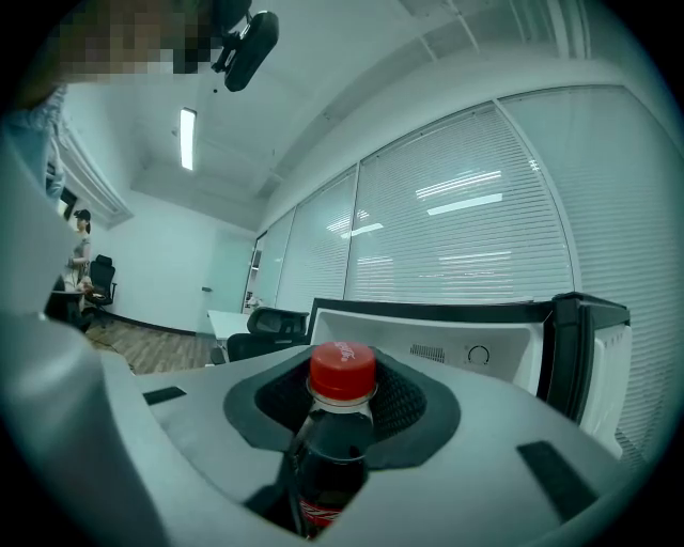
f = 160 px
Question: Give the depth of the surface at [351, 310] relative to the camera. In m, please. Roughly is fine. Reply in plain English.
Answer: Approximately 0.29 meters.

Question: Could you estimate how far the surface at [359, 225] is from the camera (m)? Roughly is fine. Reply in plain English.
Answer: Estimated at 1.05 meters.

Question: How much distance separates the camera from the surface at [290, 249] (m)? Roughly is fine. Reply in plain English.
Answer: The camera is 1.78 meters from the surface at [290, 249].

Question: Checking: how far is the surface at [377, 285] from my camera right now (m)? Roughly is fine. Reply in plain English.
Answer: Approximately 0.84 meters.

Question: How far apart are the surface at [344, 245] and the surface at [359, 225] in real space, point to point (m)? Roughly is fine. Reply in plain English.
Answer: Roughly 0.17 meters in a straight line.

Question: Please tell me the depth of the surface at [238, 225] as seen from the camera. In m, please. Roughly is fine. Reply in plain English.
Answer: 3.05 meters from the camera.

